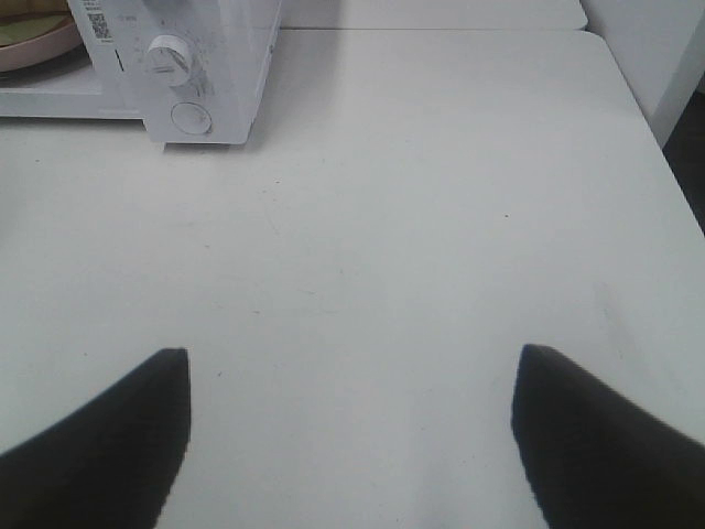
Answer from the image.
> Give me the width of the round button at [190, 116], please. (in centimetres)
3.5 cm or so.
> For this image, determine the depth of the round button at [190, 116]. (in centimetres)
That's 50.0 cm.
